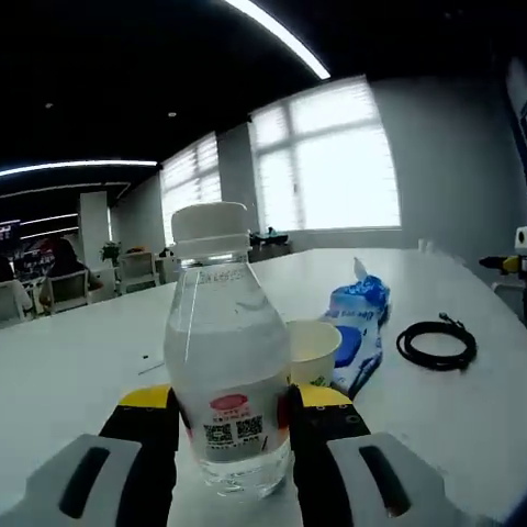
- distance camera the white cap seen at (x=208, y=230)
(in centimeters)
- 8.5 centimeters
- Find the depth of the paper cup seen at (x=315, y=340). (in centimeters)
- 18.9 centimeters
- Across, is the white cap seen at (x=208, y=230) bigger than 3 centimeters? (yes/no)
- no
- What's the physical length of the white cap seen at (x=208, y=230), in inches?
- 1.2 inches
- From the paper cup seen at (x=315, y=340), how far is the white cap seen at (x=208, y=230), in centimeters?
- 14.8 centimeters
